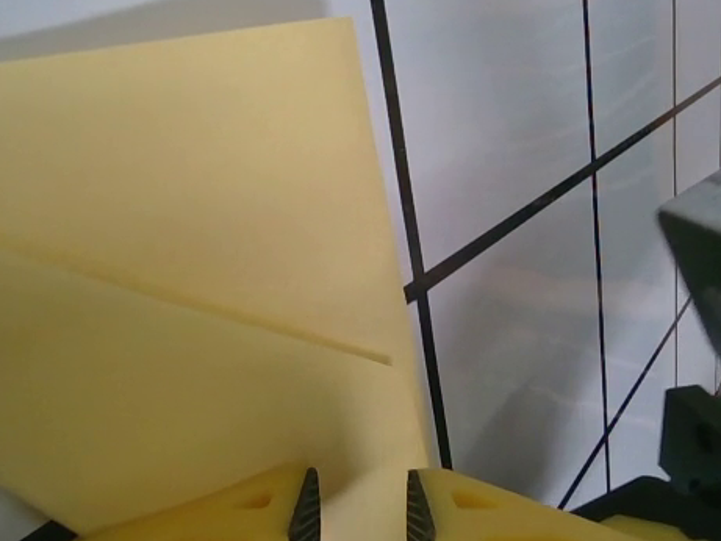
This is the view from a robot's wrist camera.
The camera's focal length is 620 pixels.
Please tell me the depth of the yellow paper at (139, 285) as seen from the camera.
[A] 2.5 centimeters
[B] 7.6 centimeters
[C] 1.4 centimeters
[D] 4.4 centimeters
[B]

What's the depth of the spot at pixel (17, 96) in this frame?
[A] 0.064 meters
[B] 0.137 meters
[A]

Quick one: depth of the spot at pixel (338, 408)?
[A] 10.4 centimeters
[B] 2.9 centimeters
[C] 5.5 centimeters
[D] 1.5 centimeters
[A]

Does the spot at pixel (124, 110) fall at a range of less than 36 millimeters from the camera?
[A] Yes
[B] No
[B]

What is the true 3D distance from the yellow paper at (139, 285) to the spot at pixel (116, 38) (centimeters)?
2.9 centimeters

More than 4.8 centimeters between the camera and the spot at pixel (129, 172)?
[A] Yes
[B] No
[A]

